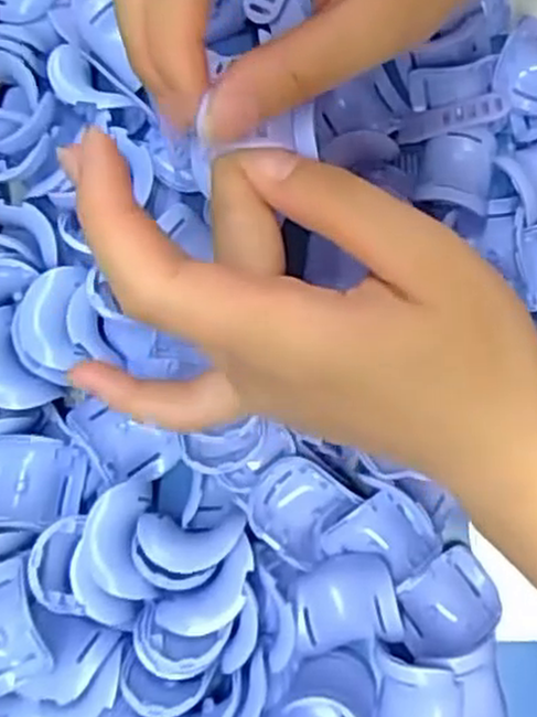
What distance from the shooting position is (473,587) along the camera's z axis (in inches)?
11.92

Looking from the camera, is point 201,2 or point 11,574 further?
point 11,574

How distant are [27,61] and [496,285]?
0.21 metres

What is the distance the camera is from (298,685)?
1.005 ft

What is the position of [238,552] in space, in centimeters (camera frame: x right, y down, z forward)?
(-0.9, 6.3, 29.2)

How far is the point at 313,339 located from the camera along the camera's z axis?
0.19 m

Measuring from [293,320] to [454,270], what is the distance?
47 millimetres

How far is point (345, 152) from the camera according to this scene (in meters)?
0.29

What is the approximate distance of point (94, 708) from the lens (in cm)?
29.6

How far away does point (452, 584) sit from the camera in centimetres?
30.3

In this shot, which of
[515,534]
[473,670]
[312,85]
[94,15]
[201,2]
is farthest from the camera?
[94,15]

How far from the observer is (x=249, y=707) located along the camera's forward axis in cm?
29.5

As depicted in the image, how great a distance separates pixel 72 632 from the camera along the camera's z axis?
302mm

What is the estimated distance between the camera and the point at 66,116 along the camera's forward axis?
0.32 metres

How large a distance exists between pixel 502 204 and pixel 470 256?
10.4cm

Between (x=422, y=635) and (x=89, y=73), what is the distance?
24.6 cm

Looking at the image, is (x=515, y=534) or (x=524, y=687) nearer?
(x=515, y=534)

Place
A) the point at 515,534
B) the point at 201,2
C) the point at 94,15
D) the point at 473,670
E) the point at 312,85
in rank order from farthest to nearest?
the point at 94,15, the point at 473,670, the point at 515,534, the point at 312,85, the point at 201,2

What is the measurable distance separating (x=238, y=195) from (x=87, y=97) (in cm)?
12.3

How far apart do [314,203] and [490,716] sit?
0.19 metres

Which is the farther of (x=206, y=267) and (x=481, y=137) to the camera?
(x=481, y=137)

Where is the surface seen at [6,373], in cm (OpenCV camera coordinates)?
(-9.2, 0.3, 30.7)

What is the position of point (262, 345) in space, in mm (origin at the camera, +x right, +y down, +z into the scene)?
(-1, -3, 193)
